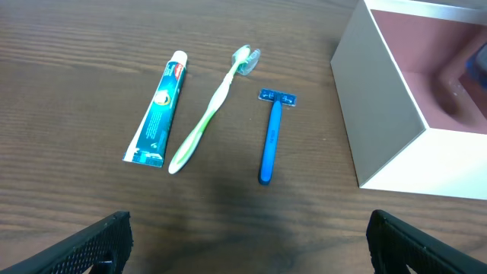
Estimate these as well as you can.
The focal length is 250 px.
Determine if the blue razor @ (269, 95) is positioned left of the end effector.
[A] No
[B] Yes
A

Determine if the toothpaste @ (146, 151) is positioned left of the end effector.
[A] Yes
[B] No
A

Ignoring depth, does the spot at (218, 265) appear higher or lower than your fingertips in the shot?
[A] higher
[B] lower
B

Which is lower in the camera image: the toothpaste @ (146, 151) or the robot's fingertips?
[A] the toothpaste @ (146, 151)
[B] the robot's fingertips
B

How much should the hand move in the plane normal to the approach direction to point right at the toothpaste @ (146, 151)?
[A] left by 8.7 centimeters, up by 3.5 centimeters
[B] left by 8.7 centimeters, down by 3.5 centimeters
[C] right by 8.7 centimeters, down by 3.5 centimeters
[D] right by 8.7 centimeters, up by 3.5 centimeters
B

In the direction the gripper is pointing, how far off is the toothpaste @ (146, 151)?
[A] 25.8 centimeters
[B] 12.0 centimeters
B

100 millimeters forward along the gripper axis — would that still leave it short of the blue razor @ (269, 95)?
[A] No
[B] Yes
B

